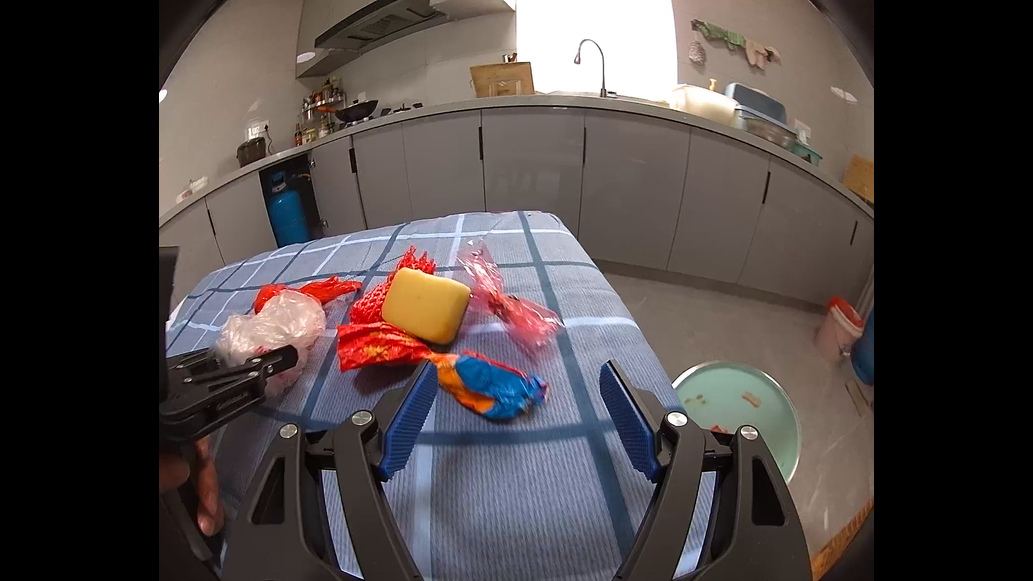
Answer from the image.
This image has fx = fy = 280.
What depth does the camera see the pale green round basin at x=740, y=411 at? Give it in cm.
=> 29.0 cm
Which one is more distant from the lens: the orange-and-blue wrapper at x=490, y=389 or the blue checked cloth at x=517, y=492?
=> the orange-and-blue wrapper
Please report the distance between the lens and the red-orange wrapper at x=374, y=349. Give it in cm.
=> 16.9 cm
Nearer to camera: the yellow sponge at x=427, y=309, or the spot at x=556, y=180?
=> the yellow sponge at x=427, y=309
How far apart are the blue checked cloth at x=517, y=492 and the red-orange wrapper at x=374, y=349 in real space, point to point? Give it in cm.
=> 13.0 cm
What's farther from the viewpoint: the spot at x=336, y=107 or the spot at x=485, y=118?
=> the spot at x=336, y=107
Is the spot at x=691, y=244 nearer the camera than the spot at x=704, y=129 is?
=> no
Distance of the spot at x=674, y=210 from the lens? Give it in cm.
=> 96.8 cm
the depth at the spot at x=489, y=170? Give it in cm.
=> 111.0 cm
